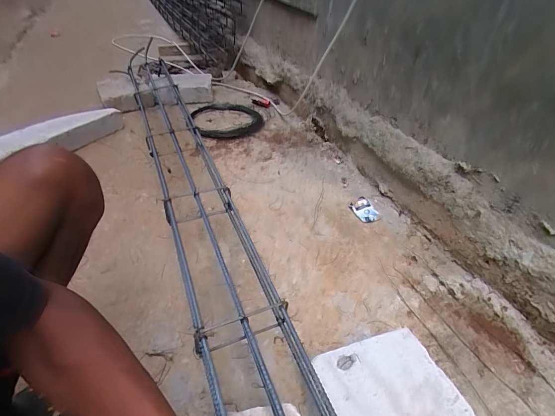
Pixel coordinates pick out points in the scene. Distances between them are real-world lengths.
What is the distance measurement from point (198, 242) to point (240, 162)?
407mm

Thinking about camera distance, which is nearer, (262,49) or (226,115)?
(226,115)

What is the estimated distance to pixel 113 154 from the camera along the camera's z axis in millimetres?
1128

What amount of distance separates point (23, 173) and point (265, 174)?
729 millimetres

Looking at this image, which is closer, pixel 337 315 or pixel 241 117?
pixel 337 315

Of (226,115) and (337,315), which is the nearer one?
(337,315)

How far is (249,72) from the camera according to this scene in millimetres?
1853

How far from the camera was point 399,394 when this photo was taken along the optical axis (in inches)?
17.46

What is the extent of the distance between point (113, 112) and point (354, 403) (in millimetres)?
1291

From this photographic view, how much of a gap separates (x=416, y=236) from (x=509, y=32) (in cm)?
48.6

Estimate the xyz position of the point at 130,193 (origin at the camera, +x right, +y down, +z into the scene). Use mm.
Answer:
(-450, -43, 915)

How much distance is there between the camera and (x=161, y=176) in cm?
71.7

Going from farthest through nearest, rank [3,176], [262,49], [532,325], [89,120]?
[262,49] → [89,120] → [532,325] → [3,176]

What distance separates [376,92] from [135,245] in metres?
0.787

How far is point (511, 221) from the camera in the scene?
2.012 ft

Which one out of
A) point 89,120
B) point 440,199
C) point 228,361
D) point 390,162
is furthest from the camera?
point 89,120

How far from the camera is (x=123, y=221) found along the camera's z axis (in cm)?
80.6

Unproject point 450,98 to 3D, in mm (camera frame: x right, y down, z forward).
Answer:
(389, -246, 675)

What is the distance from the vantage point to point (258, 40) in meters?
2.219

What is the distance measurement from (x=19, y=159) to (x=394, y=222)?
2.685 ft

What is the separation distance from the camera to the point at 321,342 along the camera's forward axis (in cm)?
58.6

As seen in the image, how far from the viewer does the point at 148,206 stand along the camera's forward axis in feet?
2.849

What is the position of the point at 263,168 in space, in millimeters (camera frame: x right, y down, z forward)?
(-48, -140, 1063)
